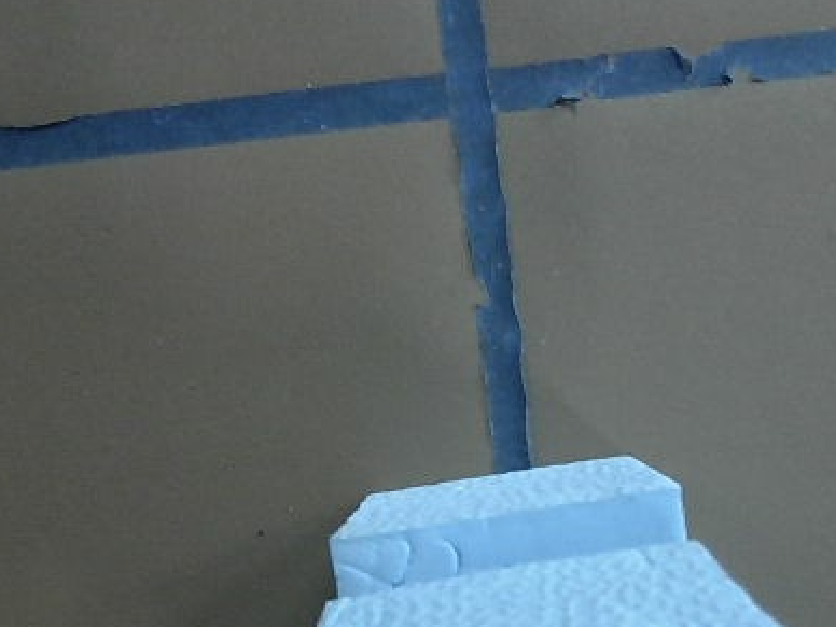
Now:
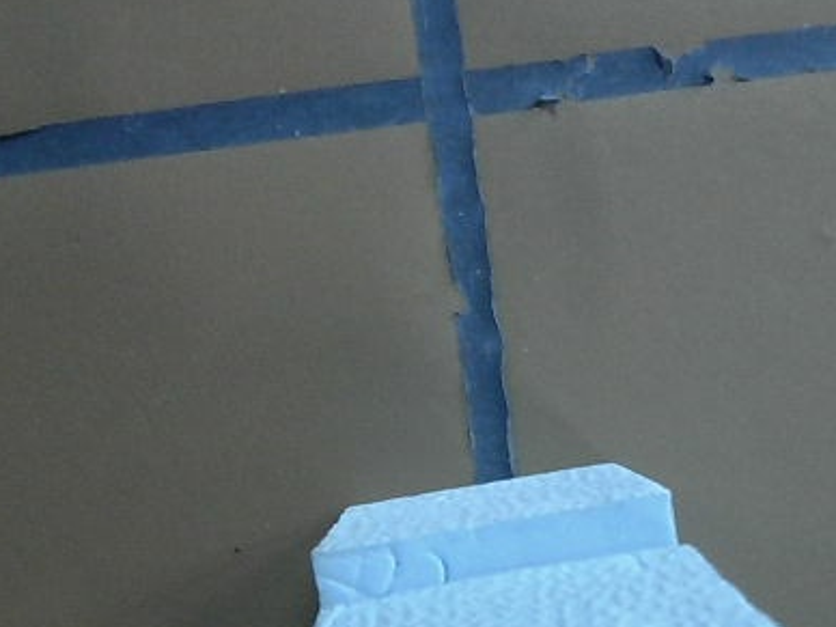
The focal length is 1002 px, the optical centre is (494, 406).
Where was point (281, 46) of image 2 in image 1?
[308, 41]
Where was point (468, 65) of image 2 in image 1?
[491, 63]
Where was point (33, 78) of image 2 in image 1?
[65, 70]
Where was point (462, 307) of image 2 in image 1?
[482, 299]
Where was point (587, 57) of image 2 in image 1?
[608, 56]
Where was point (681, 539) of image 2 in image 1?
[690, 535]
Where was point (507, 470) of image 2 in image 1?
[525, 460]
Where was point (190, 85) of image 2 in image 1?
[219, 78]
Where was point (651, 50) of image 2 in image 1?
[671, 51]
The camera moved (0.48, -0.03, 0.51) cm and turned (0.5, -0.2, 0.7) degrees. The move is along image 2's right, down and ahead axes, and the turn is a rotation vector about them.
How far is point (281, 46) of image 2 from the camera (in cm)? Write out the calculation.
In image 1: (308, 41)
Lens distortion: small
With the camera's turn undone = (308, 41) rotated by (-0.5, 0.2, -0.7) degrees = (308, 53)
Shift in x = 308 - 281 = 27 px
Pixels from centre = 308 - 494 = -186 px
Depth = (focal length × move right - pixels from centre × move ahead) / shift = (1002 × 0.48 - (-186) × 0.51) / 27 = (480.96 - (-94.86)) / 27 = 575.82 / 27 = 21.3 cm
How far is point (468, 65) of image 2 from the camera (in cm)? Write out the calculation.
In image 1: (491, 63)
Lens distortion: small
With the camera's turn undone = (491, 63) rotated by (-0.5, 0.2, -0.7) degrees = (490, 73)
Shift in x = 490 - 468 = 22 px
Pixels from centre = 490 - 494 = -4 px
Depth = (focal length × move right - pixels from centre × move ahead) / shift = (1002 × 0.48 - (-4) × 0.51) / 22 = (480.96 - (-2.04)) / 22 = 483 / 22 = 22.0 cm
